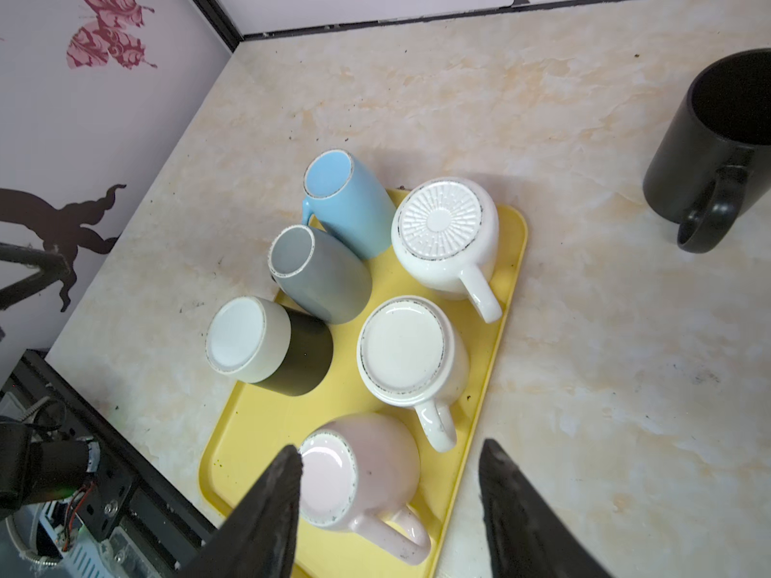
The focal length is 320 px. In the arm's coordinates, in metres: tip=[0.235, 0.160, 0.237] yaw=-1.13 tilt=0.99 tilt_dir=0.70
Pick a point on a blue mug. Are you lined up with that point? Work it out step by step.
Blue mug: pixel (348, 199)
Going straight down, the gripper lands at: (475, 453)
Gap right in the picture ~ -0.083 m
Gap up in the picture ~ 0.205 m
Picture right, in the arm's axes = (cos(yaw), sin(yaw)) = (cos(-1.13), sin(-1.13)) = (0.427, -0.904)
Picture up, in the arm's axes = (-sin(yaw), cos(yaw)) = (0.904, 0.427)
Move = gap right * picture right + gap up * picture up = -0.083 * (0.427, -0.904) + 0.205 * (0.904, 0.427) = (0.150, 0.163) m
New position = tip + move = (0.235, 0.160) + (0.150, 0.163) = (0.385, 0.323) m
Distance to move = sqrt(0.150**2 + 0.163**2) = 0.222 m
Lined up (within 0.02 m)? 0.222 >= 0.02, so no
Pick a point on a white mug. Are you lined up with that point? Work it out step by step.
White mug: pixel (444, 225)
Going straight down, the gripper lands at: (475, 453)
Gap right in the picture ~ 0.005 m (measured parallel to the ground, though from here the point appears left of the landing spot)
Gap up in the picture ~ 0.160 m
Picture right, in the arm's axes = (cos(yaw), sin(yaw)) = (cos(-1.13), sin(-1.13)) = (0.427, -0.904)
Picture up, in the arm's axes = (-sin(yaw), cos(yaw)) = (0.904, 0.427)
Move = gap right * picture right + gap up * picture up = 0.005 * (0.427, -0.904) + 0.160 * (0.904, 0.427) = (0.147, 0.064) m
New position = tip + move = (0.235, 0.160) + (0.147, 0.064) = (0.382, 0.224) m
Distance to move = sqrt(0.147**2 + 0.064**2) = 0.160 m
Lined up (within 0.02 m)? 0.160 >= 0.02, so no
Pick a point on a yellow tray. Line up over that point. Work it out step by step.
Yellow tray: pixel (267, 418)
Going straight down, the gripper lands at: (475, 453)
Gap right in the picture ~ -0.225 m
Gap up in the picture ~ 0.033 m
Picture right, in the arm's axes = (cos(yaw), sin(yaw)) = (cos(-1.13), sin(-1.13)) = (0.427, -0.904)
Picture up, in the arm's axes = (-sin(yaw), cos(yaw)) = (0.904, 0.427)
Move = gap right * picture right + gap up * picture up = -0.225 * (0.427, -0.904) + 0.033 * (0.904, 0.427) = (-0.066, 0.217) m
New position = tip + move = (0.235, 0.160) + (-0.066, 0.217) = (0.169, 0.377) m
Distance to move = sqrt((-0.066)**2 + 0.217**2) = 0.227 m
Lined up before the move (within 0.02 m)? 0.227 >= 0.02, so no
